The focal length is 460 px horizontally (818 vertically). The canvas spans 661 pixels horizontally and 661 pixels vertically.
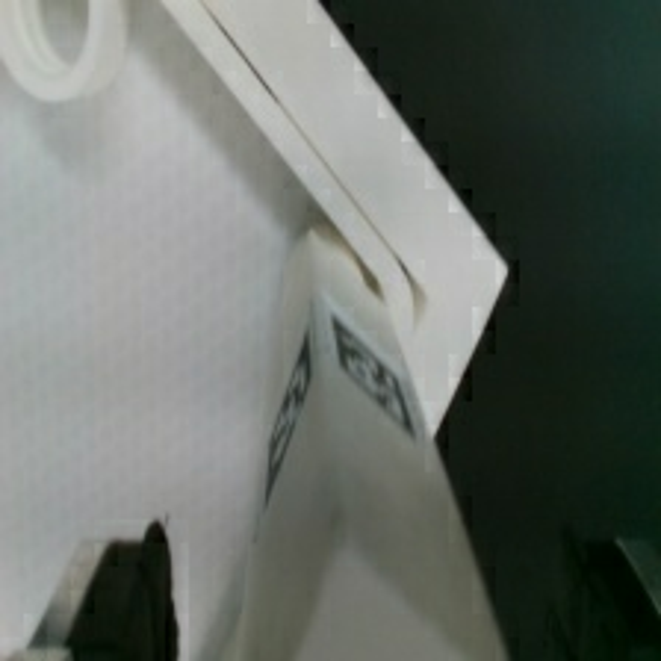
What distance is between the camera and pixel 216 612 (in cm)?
20.8

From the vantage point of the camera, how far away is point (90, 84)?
14.5cm

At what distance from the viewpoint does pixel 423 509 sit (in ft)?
0.268

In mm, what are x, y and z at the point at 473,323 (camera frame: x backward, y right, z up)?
(-168, 50, 0)

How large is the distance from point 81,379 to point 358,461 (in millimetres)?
149

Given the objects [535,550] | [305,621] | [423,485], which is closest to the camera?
[305,621]

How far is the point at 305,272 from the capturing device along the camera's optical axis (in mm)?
143

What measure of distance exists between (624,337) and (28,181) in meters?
0.241

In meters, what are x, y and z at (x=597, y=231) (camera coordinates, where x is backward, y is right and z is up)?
(-0.194, 0.109, 0.022)

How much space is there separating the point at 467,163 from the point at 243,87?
0.090m

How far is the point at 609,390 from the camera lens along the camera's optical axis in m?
0.208

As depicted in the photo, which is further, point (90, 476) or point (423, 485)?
point (90, 476)

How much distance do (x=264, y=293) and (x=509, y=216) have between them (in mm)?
101

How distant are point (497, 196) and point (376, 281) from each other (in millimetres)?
59

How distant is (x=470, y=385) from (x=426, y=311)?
47mm

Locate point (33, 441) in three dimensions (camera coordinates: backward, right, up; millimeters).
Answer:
(-187, -120, -26)

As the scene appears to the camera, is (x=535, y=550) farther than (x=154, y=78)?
Yes

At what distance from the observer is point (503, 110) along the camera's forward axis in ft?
0.598

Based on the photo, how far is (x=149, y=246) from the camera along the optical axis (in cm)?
17.7

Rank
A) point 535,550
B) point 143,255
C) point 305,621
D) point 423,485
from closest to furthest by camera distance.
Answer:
1. point 305,621
2. point 423,485
3. point 143,255
4. point 535,550

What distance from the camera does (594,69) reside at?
183 mm

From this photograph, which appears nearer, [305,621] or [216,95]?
[305,621]

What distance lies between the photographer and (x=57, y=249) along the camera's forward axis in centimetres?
17.4
